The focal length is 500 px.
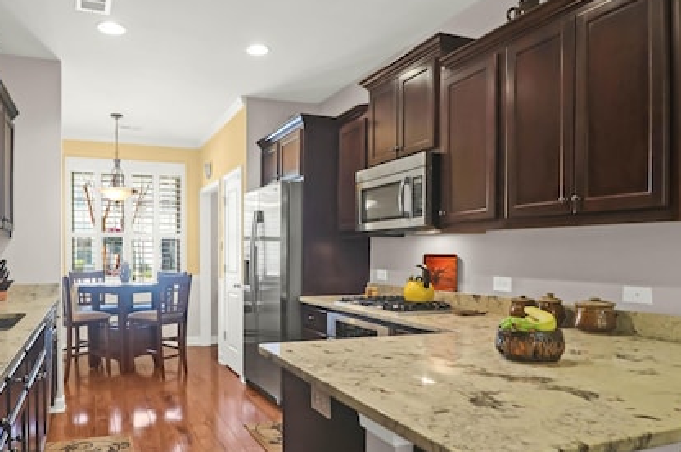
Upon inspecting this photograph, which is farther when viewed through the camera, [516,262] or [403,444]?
[516,262]

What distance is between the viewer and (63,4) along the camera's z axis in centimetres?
295

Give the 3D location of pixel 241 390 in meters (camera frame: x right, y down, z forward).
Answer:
(-0.92, 1.52, 4.47)

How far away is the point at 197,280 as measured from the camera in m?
6.68

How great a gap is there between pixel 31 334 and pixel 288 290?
2271 millimetres

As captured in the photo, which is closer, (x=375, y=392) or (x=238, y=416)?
(x=375, y=392)

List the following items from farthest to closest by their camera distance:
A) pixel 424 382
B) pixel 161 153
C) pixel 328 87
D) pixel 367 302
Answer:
pixel 161 153
pixel 328 87
pixel 367 302
pixel 424 382

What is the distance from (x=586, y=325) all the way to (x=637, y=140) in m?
0.81

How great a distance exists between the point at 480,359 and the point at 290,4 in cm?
245

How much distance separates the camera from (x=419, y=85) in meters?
3.27

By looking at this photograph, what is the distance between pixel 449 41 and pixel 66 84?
343 cm

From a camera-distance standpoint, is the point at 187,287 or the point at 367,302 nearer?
the point at 367,302

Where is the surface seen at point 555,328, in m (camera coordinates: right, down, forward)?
(0.66, 0.32, 1.64)

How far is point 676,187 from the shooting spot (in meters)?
1.94

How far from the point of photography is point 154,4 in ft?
9.94

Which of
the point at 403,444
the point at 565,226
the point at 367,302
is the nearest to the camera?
the point at 403,444

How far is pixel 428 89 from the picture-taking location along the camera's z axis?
3.19m

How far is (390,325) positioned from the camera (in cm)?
296

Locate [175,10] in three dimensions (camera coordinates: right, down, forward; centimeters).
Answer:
(-106, -137, 313)

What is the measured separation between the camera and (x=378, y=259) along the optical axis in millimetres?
4359

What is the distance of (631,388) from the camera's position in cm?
137

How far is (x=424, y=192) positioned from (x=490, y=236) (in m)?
0.49

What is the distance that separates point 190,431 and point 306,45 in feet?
9.68
